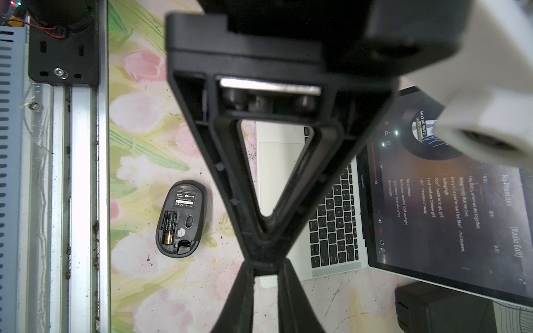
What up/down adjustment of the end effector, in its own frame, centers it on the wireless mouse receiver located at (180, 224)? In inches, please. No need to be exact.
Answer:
Go 4 inches down.
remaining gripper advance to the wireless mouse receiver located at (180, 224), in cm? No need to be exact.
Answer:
13 centimeters in the pointing direction.
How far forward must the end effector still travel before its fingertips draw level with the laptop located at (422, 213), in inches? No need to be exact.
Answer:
Looks like 7 inches.
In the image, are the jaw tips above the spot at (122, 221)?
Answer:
No.
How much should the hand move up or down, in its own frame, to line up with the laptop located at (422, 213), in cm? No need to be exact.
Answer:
Move the gripper 12 centimeters down.
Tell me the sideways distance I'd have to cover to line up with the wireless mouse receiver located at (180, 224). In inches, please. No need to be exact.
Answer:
Best guess: 5 inches to the left.
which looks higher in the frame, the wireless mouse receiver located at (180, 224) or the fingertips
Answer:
In the frame, the wireless mouse receiver located at (180, 224) appears higher than the fingertips.
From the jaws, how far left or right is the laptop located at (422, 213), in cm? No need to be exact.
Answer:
Approximately 26 centimeters to the right.
